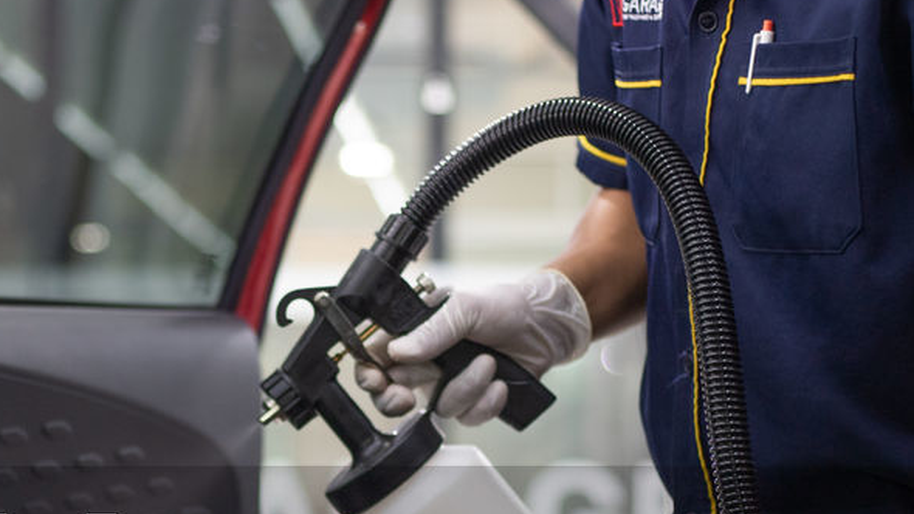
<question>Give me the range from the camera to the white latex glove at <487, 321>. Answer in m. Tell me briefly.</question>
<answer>It's 1.81 meters away.</answer>
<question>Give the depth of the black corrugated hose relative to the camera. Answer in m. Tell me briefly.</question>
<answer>Somewhere near 1.58 meters.</answer>
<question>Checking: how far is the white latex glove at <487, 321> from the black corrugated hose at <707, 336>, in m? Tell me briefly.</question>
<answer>Close to 0.26 meters.</answer>
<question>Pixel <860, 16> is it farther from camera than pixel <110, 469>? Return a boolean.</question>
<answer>False</answer>
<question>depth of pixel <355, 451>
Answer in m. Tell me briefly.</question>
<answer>1.73 meters.</answer>
